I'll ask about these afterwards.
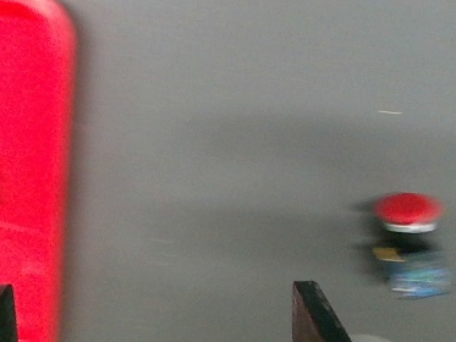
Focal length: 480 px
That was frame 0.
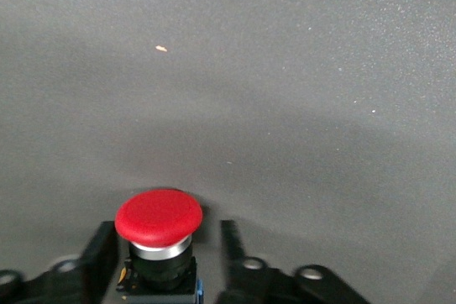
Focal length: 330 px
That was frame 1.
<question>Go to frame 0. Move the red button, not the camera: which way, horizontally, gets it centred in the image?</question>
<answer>left</answer>
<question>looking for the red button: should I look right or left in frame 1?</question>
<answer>left</answer>
